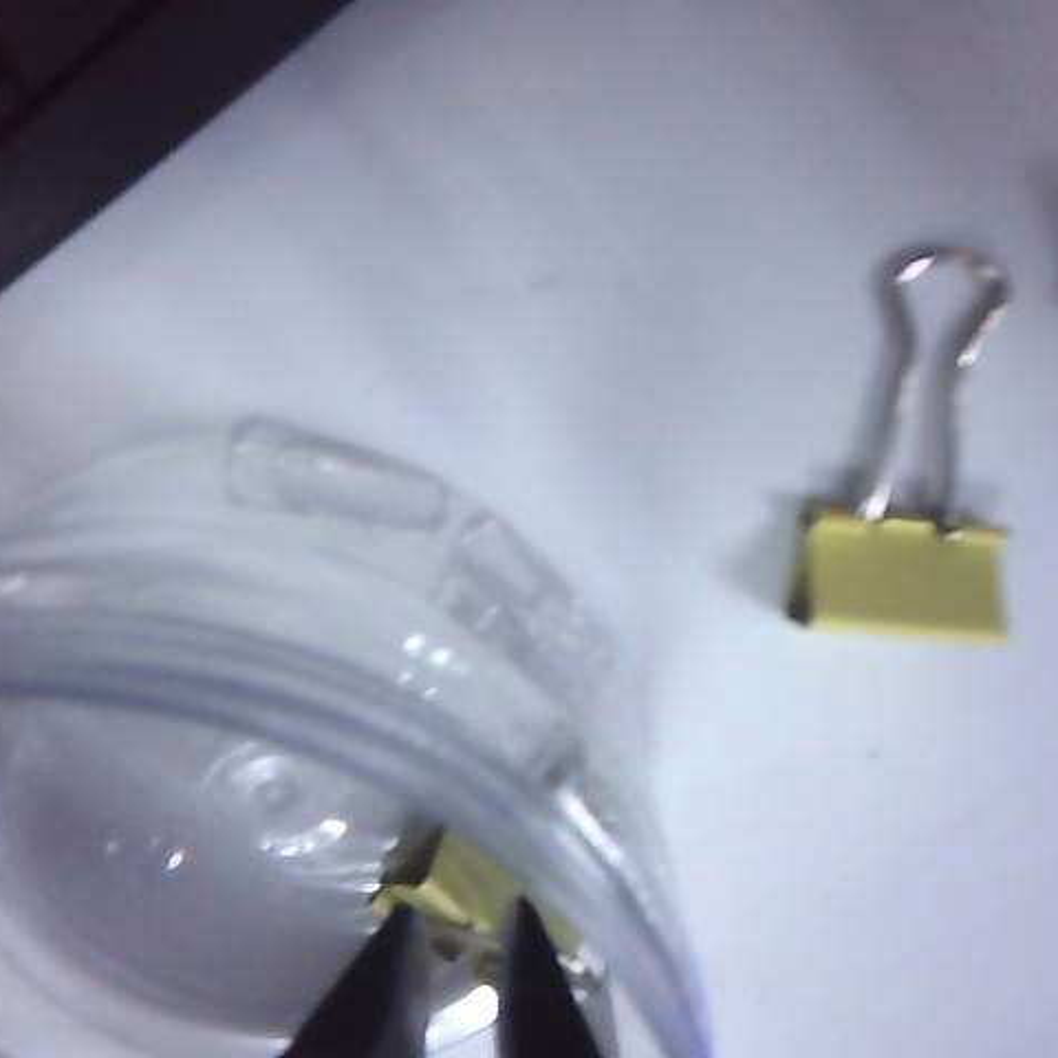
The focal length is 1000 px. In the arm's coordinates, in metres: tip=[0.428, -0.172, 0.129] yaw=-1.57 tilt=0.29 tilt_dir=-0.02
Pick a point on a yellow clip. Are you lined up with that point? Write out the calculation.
Yellow clip: pixel (444, 884)
Going straight down, the gripper lands at: (498, 745)
Error right in the picture ≈ -0.007 m
Error up in the picture ≈ -0.019 m
Picture right, in the arm's axes = (cos(yaw), sin(yaw)) = (cos(-1.57), sin(-1.57)) = (0.001, -1.000)
Picture up, in the arm's axes = (-sin(yaw), cos(yaw)) = (1.000, 0.001)
Move = error right × picture right + error up × picture up = -0.007 × (0.001, -1.000) + (-0.019) × (1.000, 0.001) = (-0.019, 0.007) m
Target = tip + move = (0.428, -0.172) + (-0.019, 0.007) = (0.409, -0.165) m
Length of the move = √((-0.019)² + 0.007²) = 0.02025 m
Lined up (within 0.02 m)? 0.02025 ≥ 0.02, so no
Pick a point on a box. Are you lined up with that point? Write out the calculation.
Box: pixel (287, 664)
Going straight down, the gripper lands at: (498, 745)
Error right in the picture ≈ -0.027 m
Error up in the picture ≈ 0.012 m
Picture right, in the arm's axes = (cos(yaw), sin(yaw)) = (cos(-1.57), sin(-1.57)) = (0.001, -1.000)
Picture up, in the arm's axes = (-sin(yaw), cos(yaw)) = (1.000, 0.001)
Move = error right × picture right + error up × picture up = -0.027 × (0.001, -1.000) + 0.012 × (1.000, 0.001) = (0.012, 0.027) m
Target = tip + move = (0.428, -0.172) + (0.012, 0.027) = (0.440, -0.145) m
Length of the move = √(0.012² + 0.027²) = 0.030 m
Lined up (within 0.02 m)? 0.030 ≥ 0.02, so no
